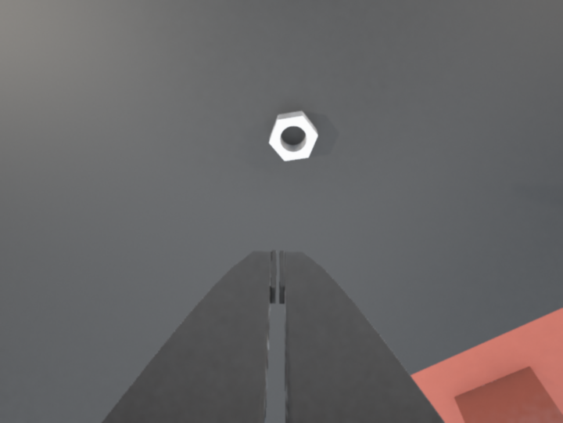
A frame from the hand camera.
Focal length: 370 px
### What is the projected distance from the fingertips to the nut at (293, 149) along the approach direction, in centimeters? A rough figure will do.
Approx. 12 cm

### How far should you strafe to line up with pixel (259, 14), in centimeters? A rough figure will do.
Left: 1 cm

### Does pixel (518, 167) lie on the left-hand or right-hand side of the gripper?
Right

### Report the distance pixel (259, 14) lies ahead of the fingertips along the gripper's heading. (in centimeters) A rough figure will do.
Approx. 12 cm

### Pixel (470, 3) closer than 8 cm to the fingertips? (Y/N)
N

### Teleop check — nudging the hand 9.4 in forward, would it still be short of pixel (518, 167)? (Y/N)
N

